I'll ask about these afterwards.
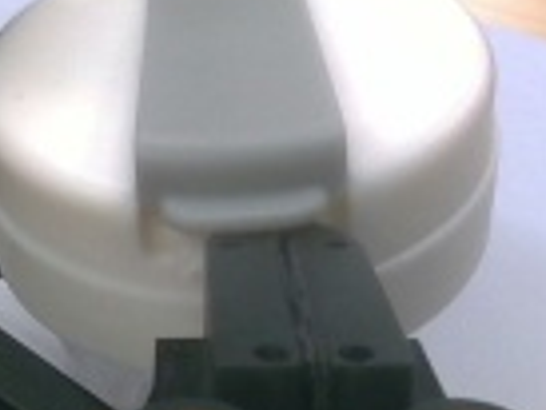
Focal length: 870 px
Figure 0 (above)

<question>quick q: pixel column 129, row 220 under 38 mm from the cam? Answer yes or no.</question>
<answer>No.</answer>
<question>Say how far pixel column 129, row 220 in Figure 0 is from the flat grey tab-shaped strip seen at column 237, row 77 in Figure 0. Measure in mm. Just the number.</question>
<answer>22</answer>
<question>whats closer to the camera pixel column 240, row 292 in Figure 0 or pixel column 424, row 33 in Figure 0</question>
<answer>pixel column 240, row 292 in Figure 0</answer>
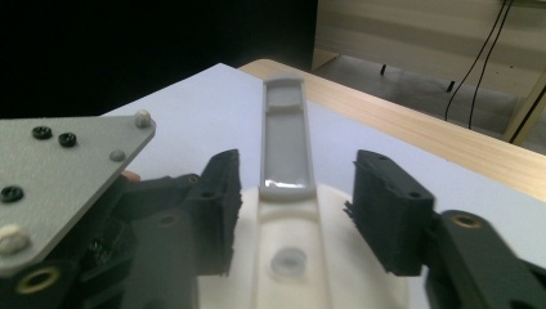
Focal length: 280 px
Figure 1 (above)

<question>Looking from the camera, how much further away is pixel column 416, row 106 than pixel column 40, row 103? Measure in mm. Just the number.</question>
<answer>1014</answer>
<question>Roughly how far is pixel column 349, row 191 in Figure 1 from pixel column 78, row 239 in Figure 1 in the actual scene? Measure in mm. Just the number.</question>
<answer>231</answer>
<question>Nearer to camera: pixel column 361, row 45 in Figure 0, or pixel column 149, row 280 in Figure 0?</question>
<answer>pixel column 149, row 280 in Figure 0</answer>
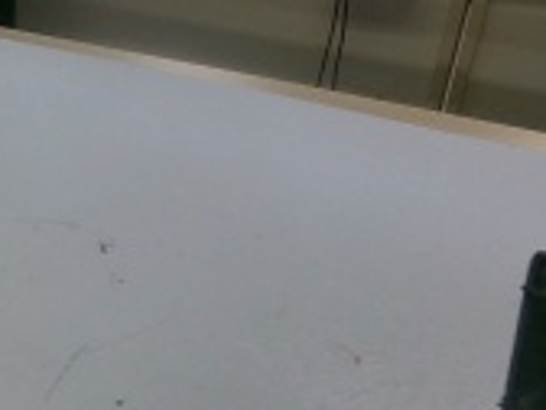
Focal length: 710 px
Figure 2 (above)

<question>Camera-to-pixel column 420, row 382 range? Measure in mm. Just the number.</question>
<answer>225</answer>
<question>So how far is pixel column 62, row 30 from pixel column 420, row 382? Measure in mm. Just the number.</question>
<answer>1640</answer>
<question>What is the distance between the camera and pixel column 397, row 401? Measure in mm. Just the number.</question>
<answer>215</answer>
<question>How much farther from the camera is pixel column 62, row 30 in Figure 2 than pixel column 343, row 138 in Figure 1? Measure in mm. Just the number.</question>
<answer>1366</answer>
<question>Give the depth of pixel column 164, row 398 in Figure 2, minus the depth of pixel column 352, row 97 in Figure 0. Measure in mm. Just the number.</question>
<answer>99</answer>
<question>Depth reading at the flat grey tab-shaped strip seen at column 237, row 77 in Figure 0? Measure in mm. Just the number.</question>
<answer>101</answer>
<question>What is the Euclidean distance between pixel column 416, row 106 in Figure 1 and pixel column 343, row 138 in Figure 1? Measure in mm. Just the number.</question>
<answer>1483</answer>
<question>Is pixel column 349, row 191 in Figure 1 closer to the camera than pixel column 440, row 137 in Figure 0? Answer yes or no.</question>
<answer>No.</answer>
